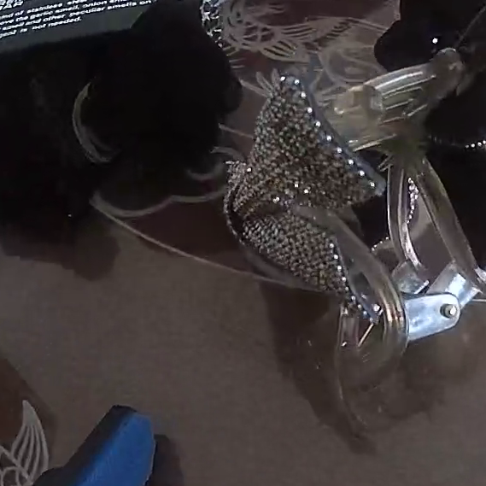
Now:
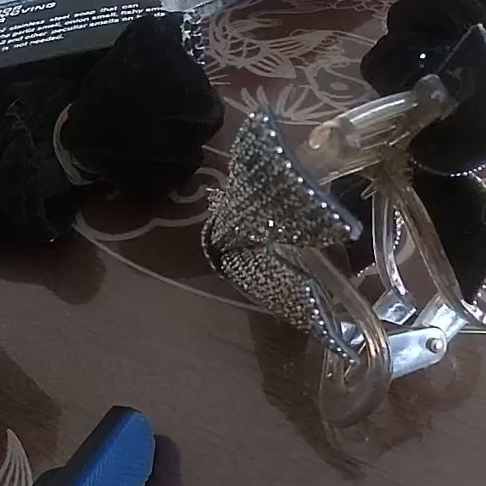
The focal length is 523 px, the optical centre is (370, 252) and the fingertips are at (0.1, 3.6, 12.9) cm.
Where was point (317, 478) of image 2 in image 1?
[324, 462]
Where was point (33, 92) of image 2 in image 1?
[52, 72]
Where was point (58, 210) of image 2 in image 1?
[76, 187]
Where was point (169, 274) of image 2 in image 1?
[186, 248]
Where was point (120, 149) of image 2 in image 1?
[139, 125]
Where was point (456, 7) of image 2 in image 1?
out of view
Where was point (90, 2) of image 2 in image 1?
out of view
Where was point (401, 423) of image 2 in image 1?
[411, 395]
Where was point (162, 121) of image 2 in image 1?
[182, 97]
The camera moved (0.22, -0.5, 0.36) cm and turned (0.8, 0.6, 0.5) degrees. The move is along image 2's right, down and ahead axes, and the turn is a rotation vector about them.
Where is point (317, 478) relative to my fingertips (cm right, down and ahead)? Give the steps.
In image 1: (324, 462)
Lens distortion: too large to triangulate
Estimated depth ≈ 11.3 cm
Right of the camera ≈ -1.2 cm
Down from the camera ≈ 5.3 cm
Offset = (right, down, depth) - fingertips = (-1.2, 5.3, 11.3) - (0.1, 3.6, 12.9) = (-1.3, 1.7, -1.6) cm
Would the fingertips close on that exact spot? maybe
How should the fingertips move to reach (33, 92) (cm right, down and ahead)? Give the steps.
In image 1: (52, 72)
Lens distortion: too large to triangulate
Estimated depth ≈ 15.1 cm
Right of the camera ≈ -12.0 cm
Down from the camera ≈ -5.7 cm
Offset = (right, down, depth) - fingertips = (-12.0, -5.7, 15.1) - (0.1, 3.6, 12.9) = (-12.1, -9.3, 2.2) cm
Would the fingertips close on that exact spot? no
